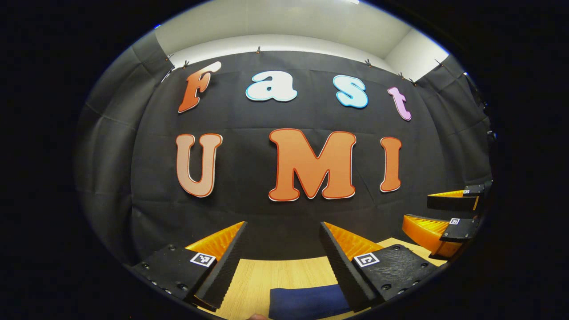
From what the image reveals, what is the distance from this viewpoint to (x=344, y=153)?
0.520 m

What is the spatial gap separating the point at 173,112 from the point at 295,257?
1.030 metres

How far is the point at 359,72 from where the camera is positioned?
1.846 feet

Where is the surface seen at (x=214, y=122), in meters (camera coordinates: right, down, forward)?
(-0.294, -0.193, 0.529)

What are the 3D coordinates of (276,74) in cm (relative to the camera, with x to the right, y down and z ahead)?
(-3.9, -47.6, 55.9)

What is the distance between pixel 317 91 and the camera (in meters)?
0.543

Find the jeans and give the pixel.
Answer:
(306, 302)

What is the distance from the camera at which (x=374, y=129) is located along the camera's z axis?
0.543 metres

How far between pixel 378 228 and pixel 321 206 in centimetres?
42.6

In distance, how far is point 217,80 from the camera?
0.549m

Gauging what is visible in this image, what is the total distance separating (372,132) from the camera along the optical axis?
0.542m

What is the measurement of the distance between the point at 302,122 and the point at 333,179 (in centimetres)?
27.6

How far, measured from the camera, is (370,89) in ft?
1.808

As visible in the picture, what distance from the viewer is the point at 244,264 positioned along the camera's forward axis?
46.6cm

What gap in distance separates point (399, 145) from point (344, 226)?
0.542 meters
